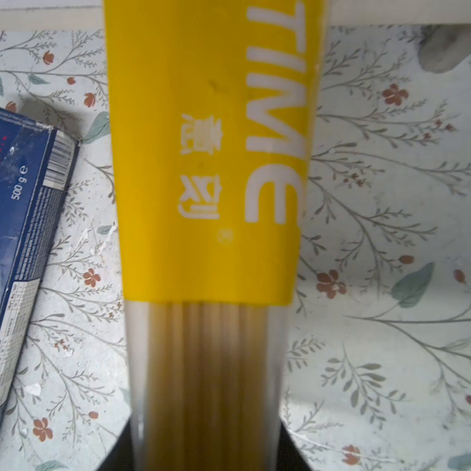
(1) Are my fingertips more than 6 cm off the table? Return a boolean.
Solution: True.
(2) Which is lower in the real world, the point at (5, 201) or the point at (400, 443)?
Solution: point at (400, 443)
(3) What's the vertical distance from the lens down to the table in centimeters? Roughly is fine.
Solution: 19
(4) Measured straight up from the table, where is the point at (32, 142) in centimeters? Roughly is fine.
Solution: 3
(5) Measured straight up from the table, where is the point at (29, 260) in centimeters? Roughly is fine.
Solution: 2
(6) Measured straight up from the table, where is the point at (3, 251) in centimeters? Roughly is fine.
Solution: 4
